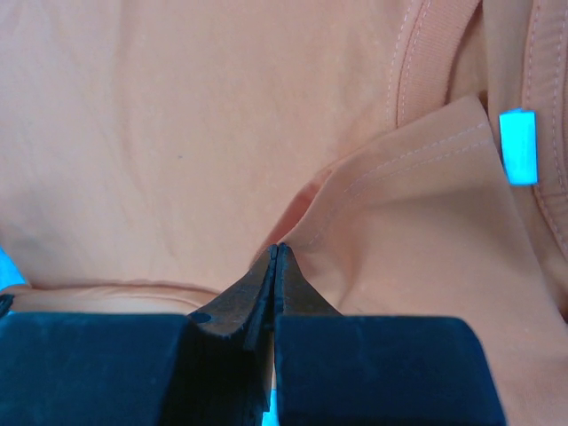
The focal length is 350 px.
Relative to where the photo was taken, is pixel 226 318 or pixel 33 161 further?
pixel 33 161

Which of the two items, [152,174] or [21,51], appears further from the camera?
[21,51]

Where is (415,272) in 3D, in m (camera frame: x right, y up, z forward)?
(0.061, -0.030, 0.171)

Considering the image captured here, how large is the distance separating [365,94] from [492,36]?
0.169 ft

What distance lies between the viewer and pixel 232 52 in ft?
0.594

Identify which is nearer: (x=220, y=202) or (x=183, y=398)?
(x=183, y=398)

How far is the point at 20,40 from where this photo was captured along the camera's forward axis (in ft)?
0.879

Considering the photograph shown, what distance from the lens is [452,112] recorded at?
134mm

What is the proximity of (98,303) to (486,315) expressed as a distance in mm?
361

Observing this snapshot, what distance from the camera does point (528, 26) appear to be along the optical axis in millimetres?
120

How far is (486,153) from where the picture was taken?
0.431 ft

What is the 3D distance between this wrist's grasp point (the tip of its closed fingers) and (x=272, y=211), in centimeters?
6.2

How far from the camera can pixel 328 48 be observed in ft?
0.512

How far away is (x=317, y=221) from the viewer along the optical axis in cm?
17.3

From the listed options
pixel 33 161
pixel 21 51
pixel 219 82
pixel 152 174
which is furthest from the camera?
pixel 33 161

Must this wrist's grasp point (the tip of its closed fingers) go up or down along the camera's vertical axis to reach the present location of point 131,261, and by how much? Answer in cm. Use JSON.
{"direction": "down", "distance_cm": 2.6}

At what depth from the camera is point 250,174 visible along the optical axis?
205 mm

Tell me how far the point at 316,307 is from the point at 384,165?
0.301 feet

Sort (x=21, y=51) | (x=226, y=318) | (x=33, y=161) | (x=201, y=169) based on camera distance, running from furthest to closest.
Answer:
(x=33, y=161), (x=21, y=51), (x=201, y=169), (x=226, y=318)

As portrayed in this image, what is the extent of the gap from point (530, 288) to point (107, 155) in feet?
0.927

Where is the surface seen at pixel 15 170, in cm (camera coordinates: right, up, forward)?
(-28.8, 4.2, 36.0)

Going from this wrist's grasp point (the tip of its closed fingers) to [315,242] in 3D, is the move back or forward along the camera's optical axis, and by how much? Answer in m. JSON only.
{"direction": "forward", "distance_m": 0.028}

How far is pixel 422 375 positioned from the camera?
3.0 centimetres

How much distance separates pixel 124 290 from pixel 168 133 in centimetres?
18.7

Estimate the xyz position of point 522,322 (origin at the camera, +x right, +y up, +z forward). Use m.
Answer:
(0.102, -0.049, 0.153)

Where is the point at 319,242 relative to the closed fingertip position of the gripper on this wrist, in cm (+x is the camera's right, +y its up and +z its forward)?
(2.0, 0.2, 2.9)

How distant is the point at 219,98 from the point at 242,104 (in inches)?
0.63
